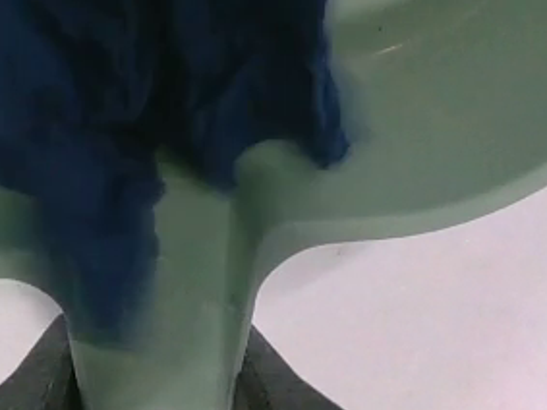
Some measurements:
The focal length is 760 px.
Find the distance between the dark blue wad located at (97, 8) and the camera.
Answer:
9.8 centimeters
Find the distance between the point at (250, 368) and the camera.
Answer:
11.1 centimeters
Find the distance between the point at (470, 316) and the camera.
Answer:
19.8 centimeters
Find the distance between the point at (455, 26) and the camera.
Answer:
12.2 centimeters
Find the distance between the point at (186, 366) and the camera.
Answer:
11.4 centimeters
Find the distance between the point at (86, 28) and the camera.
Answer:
9.9 centimeters
